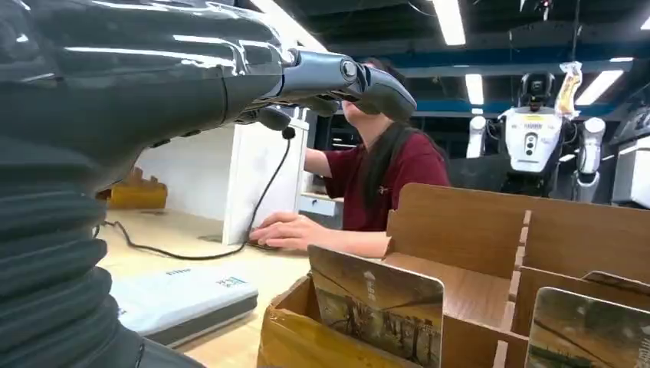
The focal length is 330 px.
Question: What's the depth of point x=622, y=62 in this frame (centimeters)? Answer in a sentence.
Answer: In camera coordinates, point x=622, y=62 has a depth of 302.1 centimetres.

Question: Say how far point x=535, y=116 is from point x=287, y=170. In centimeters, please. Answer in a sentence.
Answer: In the real scene, point x=535, y=116 and point x=287, y=170 are separated by 164.5 centimetres, point to point.

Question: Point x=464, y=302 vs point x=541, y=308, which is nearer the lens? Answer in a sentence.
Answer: When point x=464, y=302 and point x=541, y=308 are compared by distance to the camera, the closer is point x=541, y=308.

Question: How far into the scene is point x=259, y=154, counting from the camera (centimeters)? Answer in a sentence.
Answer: The depth of point x=259, y=154 is 59.2 centimetres.

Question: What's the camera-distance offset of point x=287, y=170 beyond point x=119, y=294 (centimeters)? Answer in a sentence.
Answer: From the viewpoint, point x=287, y=170 is farther than point x=119, y=294 by approximately 42.1 centimetres.

